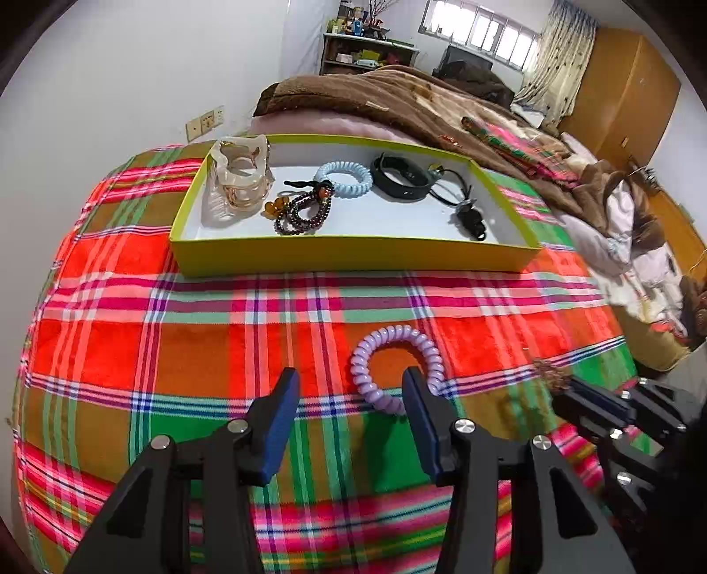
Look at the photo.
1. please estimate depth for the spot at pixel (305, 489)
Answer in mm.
103
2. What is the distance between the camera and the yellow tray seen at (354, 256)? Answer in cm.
16.4
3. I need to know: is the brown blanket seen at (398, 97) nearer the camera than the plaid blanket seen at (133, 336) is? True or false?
false
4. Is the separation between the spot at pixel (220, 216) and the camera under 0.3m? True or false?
true
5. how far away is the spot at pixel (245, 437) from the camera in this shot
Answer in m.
0.072
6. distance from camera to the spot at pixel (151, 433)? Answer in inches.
3.8
